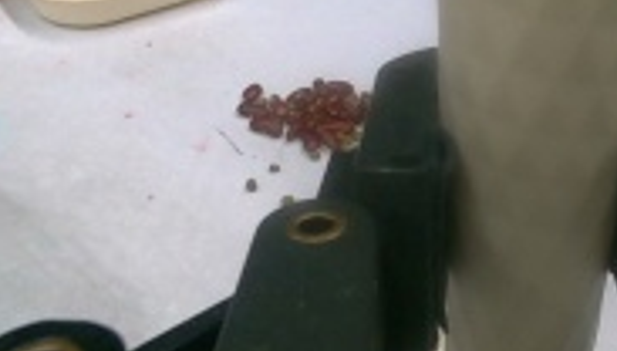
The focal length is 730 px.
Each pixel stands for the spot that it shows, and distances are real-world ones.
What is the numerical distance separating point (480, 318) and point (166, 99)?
1.011ft

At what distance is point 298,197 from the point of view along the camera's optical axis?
331 mm

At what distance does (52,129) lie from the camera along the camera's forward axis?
36.8 cm

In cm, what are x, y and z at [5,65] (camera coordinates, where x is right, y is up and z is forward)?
(-15.1, 5.7, 40.6)

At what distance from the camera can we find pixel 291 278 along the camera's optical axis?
0.224 feet

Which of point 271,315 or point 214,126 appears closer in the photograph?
point 271,315

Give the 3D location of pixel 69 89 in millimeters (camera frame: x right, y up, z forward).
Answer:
(-116, 44, 391)

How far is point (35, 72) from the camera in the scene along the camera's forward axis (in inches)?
15.84

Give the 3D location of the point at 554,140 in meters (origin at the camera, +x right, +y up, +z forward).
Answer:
(0.027, 0.004, 0.076)

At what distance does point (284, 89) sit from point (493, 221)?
311 millimetres

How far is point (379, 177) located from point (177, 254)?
24.2cm

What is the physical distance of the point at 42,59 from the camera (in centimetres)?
41.1

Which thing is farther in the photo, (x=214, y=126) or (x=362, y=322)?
(x=214, y=126)

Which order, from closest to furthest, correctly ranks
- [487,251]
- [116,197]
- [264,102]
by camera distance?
[487,251] → [116,197] → [264,102]

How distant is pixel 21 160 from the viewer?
35.3cm

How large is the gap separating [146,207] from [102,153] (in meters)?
0.042

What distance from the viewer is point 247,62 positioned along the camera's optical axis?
40.8 cm

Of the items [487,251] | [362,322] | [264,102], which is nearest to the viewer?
[362,322]

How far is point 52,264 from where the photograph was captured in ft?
1.012

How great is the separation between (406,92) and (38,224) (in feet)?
0.853

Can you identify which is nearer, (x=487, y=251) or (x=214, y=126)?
(x=487, y=251)

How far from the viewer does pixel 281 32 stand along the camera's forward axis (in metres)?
0.431
